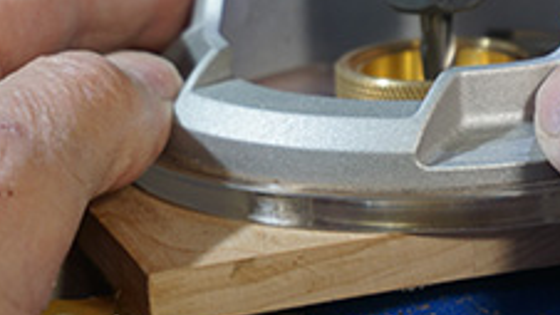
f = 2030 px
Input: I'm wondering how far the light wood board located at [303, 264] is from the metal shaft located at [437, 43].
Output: 6.5 centimeters
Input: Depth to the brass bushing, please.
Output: 37.6 centimeters
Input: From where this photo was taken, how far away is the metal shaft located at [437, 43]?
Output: 35.9 centimeters
